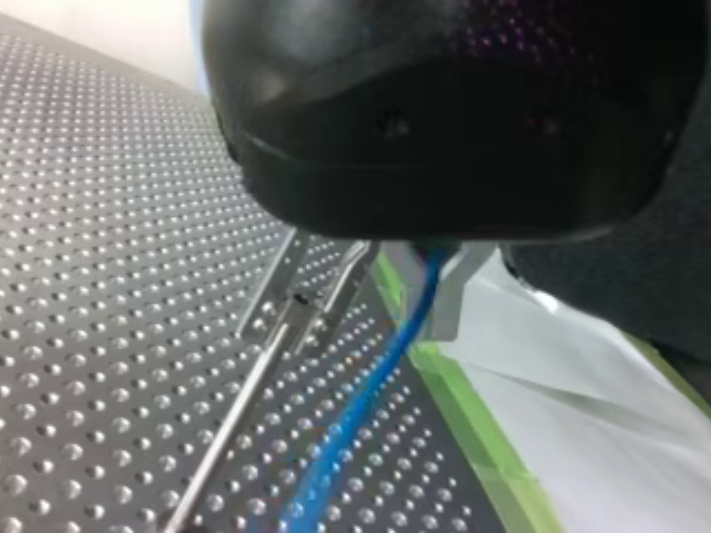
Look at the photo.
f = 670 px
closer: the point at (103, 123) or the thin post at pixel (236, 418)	thin post at pixel (236, 418)
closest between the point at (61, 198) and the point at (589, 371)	point at (61, 198)
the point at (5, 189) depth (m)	0.435
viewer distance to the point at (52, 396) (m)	0.307
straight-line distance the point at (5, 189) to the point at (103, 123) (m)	0.183
